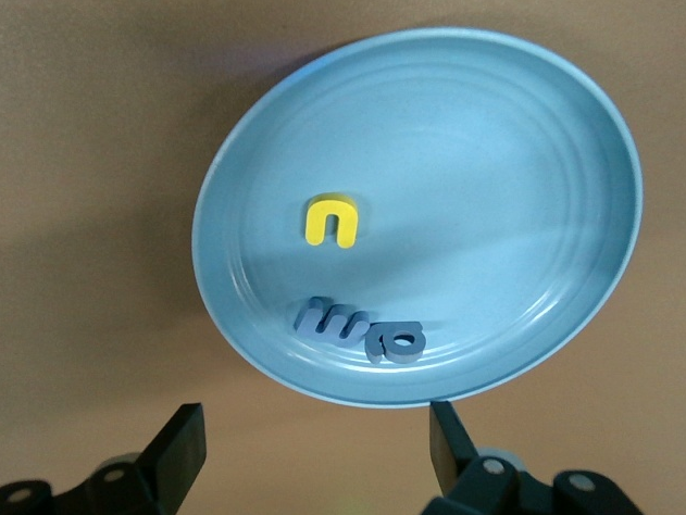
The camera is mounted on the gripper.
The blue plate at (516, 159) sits 18.4 centimetres from the camera.
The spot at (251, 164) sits 17.5 centimetres from the camera.
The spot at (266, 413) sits 28.2 centimetres from the camera.
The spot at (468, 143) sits 18.0 centimetres from the camera.
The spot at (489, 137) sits 17.8 centimetres from the camera.
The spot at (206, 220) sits 17.3 centimetres from the camera.
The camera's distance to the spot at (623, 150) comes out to 16.3 centimetres.
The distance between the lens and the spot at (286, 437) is 29.8 centimetres.
